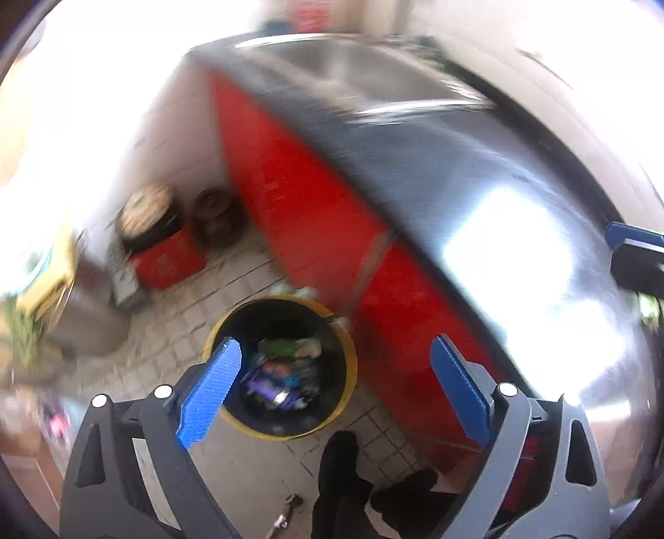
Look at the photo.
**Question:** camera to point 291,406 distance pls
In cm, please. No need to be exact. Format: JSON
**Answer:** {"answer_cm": 51}

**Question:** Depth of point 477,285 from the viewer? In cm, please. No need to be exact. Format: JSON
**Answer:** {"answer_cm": 18}

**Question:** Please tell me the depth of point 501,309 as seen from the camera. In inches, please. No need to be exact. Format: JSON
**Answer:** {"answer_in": 7}

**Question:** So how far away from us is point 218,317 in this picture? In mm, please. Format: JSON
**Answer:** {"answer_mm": 882}

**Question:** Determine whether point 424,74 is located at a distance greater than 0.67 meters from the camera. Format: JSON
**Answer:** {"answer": false}

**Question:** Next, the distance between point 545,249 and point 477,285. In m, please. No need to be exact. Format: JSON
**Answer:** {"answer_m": 0.13}

